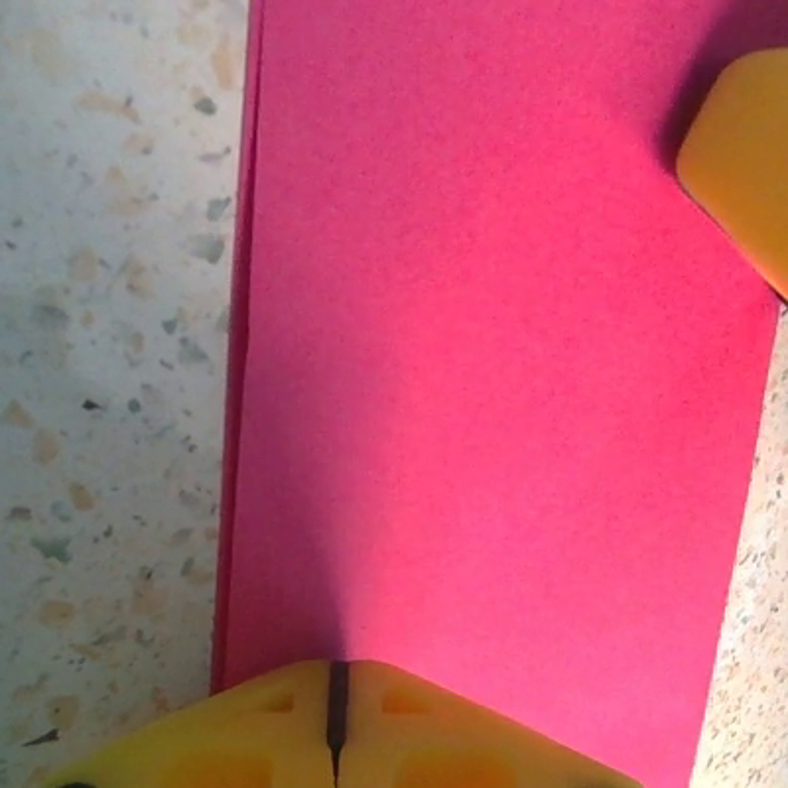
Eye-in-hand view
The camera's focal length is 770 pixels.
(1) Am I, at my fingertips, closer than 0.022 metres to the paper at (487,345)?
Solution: No.
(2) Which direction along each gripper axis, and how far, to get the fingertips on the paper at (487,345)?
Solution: 0.017 metres right; 0.041 metres up; 0.015 metres forward.
